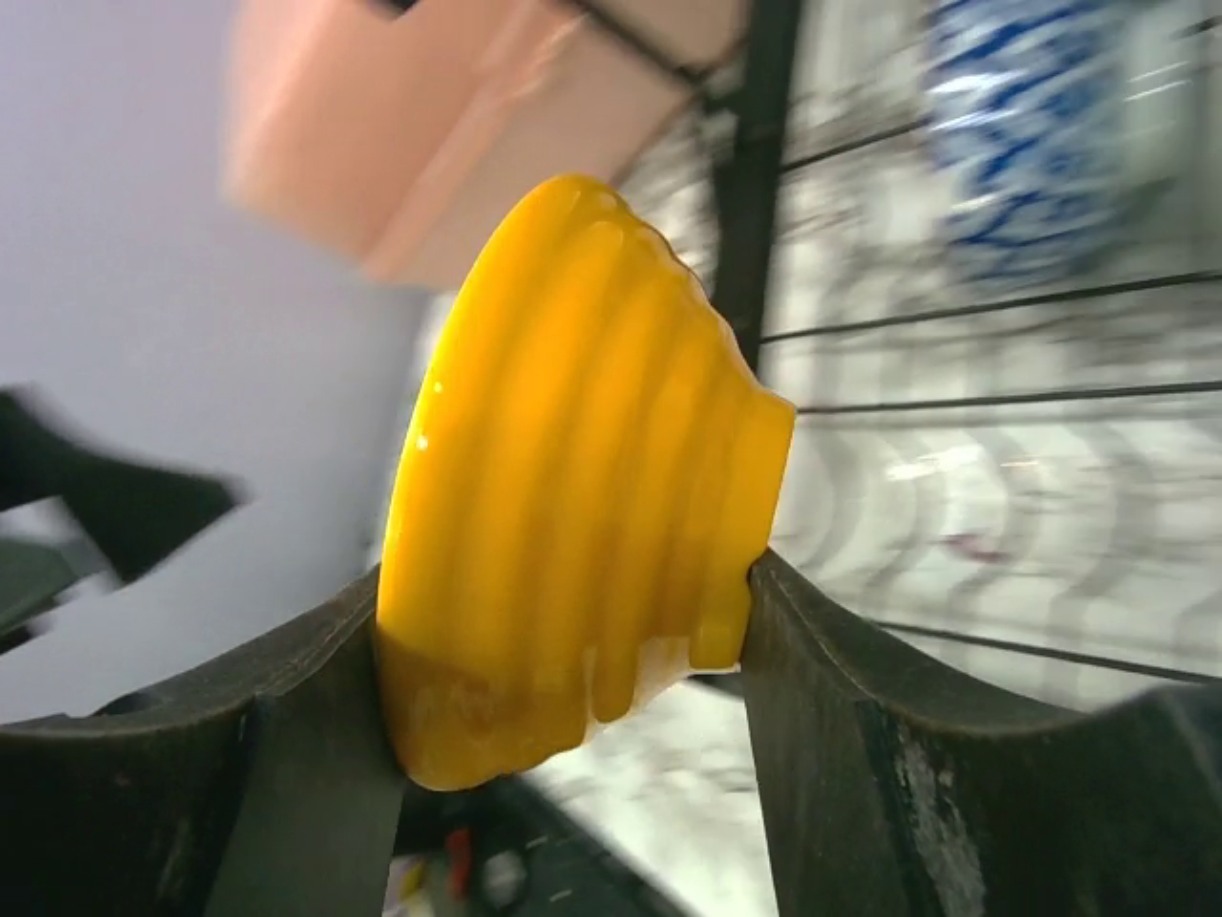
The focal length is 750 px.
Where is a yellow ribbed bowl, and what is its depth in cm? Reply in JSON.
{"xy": [587, 482], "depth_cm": 10.6}
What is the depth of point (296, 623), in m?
0.102
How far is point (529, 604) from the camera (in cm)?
10.4
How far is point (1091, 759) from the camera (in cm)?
4.3
